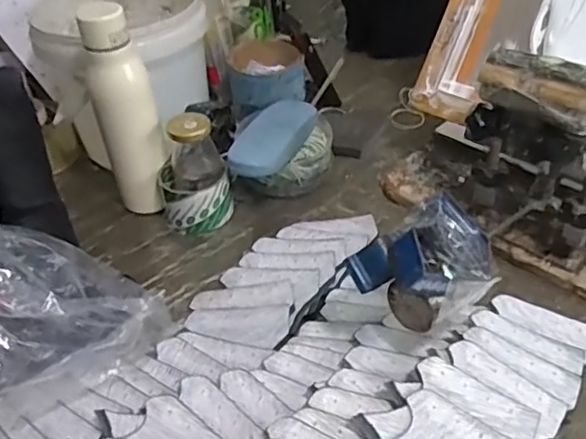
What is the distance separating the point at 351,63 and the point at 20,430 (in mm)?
748

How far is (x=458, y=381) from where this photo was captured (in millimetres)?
490

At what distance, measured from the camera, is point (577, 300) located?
1.921 feet

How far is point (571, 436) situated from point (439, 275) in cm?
17.9

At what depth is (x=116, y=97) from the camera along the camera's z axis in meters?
0.65

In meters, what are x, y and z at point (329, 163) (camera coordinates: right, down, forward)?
(0.046, -0.071, 0.759)

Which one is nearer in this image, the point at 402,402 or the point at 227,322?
the point at 402,402

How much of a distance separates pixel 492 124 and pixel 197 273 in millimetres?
353

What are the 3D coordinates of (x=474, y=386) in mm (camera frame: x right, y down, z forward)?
(151, 138, 490)

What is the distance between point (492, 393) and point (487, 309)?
0.321ft

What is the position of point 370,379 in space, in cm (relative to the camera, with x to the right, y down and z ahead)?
(6.6, 13.7, 50.9)

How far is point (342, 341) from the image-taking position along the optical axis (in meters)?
0.56

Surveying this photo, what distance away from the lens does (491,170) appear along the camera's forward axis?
0.61m

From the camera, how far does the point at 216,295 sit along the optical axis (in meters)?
0.62

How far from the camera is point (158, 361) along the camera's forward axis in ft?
1.83

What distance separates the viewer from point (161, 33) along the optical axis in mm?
678

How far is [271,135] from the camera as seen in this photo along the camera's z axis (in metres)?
0.69

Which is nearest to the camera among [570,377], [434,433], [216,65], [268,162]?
[434,433]

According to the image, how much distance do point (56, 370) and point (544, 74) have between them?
502 millimetres

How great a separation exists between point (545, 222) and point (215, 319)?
370 millimetres

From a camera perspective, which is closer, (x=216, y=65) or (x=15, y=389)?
(x=15, y=389)

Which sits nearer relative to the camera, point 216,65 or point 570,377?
point 570,377

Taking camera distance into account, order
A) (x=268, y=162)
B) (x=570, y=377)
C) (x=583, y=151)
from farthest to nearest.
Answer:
(x=268, y=162) > (x=583, y=151) > (x=570, y=377)
